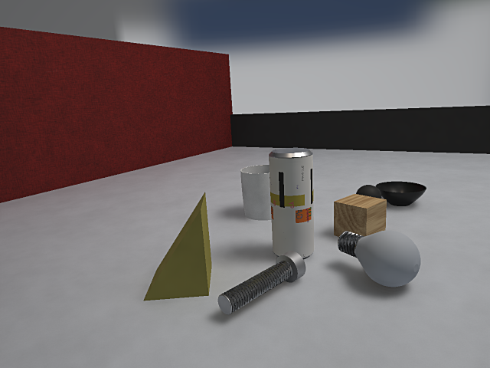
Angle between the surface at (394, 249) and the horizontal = 47 deg
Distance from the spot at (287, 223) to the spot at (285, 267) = 6.4 cm
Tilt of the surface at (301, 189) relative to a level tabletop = 90 deg
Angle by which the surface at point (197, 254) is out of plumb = 0 deg
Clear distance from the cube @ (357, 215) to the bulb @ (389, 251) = 5.2 cm
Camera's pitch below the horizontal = 14 deg
